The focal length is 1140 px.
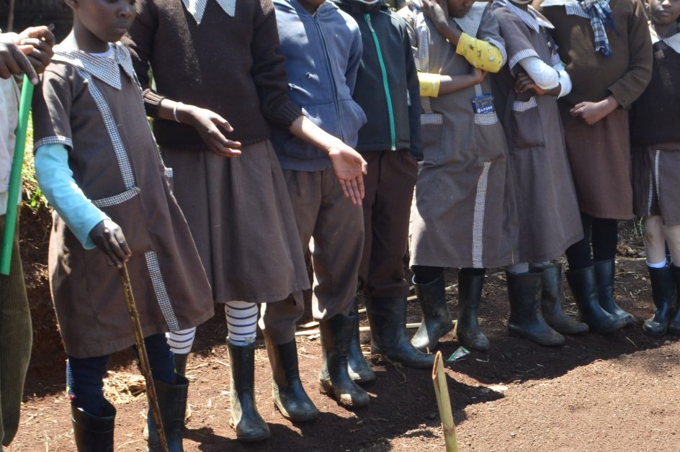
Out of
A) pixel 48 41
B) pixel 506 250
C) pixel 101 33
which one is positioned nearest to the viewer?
pixel 48 41

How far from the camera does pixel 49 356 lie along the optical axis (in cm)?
536

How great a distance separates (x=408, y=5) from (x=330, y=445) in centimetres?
201

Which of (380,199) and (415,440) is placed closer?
(415,440)

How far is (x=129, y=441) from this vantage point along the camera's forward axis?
14.5 ft

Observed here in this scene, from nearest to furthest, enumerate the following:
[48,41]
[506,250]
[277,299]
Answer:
[48,41] → [277,299] → [506,250]

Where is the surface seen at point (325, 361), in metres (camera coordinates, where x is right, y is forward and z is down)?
(-0.06, 4.75, 0.56)

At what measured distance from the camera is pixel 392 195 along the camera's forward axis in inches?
188

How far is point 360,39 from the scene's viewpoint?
455 centimetres

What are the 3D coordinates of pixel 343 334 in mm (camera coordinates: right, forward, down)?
(18, 4694, 444)

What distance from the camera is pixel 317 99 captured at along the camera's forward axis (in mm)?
4384

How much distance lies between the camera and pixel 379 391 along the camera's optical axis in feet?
15.8

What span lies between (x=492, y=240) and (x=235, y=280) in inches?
56.6

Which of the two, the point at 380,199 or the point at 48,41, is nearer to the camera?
the point at 48,41

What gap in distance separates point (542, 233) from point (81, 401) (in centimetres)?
239

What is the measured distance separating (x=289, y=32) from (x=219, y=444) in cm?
157

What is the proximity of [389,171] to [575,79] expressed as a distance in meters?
1.15

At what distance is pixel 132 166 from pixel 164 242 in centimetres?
25

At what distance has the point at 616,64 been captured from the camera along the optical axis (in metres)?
5.28

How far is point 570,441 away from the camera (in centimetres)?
378

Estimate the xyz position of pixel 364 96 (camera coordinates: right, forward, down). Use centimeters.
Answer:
(10, 461, -52)

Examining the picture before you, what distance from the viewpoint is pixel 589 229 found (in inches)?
221

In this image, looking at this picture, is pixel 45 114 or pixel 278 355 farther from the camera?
pixel 278 355
